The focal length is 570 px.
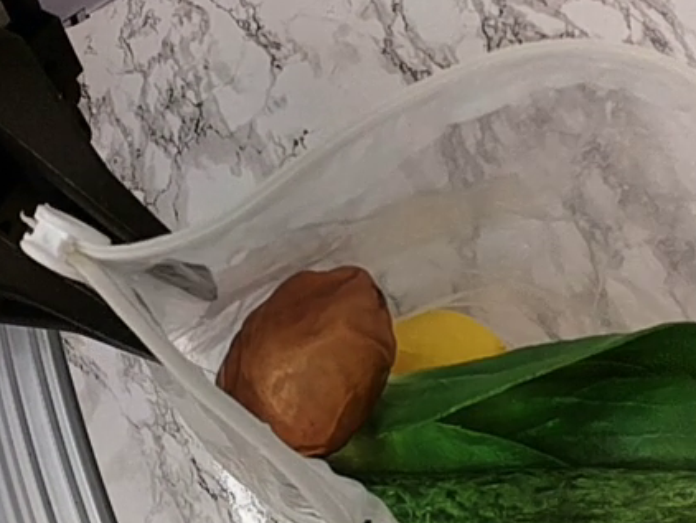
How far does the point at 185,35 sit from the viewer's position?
44.1 cm

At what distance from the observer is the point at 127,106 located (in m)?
0.429

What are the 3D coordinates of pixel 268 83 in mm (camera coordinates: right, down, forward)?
(-59, -132, 406)

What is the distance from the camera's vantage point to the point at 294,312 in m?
0.183

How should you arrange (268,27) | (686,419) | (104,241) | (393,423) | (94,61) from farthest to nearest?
(94,61)
(268,27)
(393,423)
(686,419)
(104,241)

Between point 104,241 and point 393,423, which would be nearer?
point 104,241

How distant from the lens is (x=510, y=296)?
32.6cm

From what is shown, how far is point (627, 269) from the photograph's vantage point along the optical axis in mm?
316

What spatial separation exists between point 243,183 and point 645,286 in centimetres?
26.9

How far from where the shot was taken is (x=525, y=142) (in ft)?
1.158

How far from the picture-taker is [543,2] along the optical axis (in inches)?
15.12

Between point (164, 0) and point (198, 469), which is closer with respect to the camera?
point (198, 469)

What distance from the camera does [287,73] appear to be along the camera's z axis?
40.5 centimetres

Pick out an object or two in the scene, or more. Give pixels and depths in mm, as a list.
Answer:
- cucumber (566, 513): 128 mm
- lemon (447, 340): 292 mm

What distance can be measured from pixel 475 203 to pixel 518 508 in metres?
0.236

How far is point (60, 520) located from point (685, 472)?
0.379 meters

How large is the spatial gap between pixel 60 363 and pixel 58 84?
0.271 metres

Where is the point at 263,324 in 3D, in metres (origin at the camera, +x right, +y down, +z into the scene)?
(-0.028, 0.020, 0.183)
